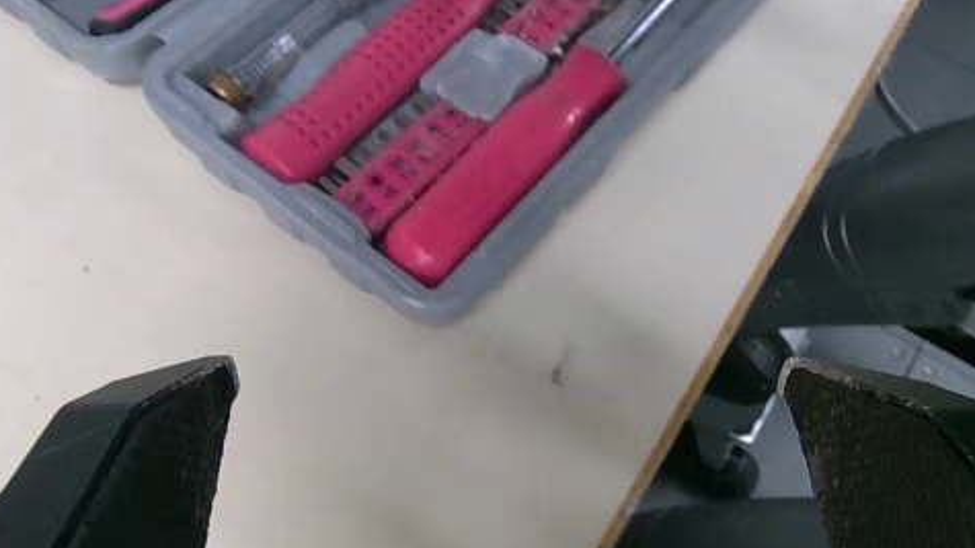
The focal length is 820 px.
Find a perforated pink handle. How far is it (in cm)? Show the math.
Position in the image: (302, 140)
Edges: (357, 46), (402, 100)
Apparent size = √((402 - 357)² + (100 - 46)²) = 70 px
True size ≈ 2.1 cm
Distance from the camera = focal length · true size / apparent size = 820 · 2.1 / 70 = 24.6 cm
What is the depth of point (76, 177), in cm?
23.5
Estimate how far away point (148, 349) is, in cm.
21.6
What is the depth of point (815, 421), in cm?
9.9
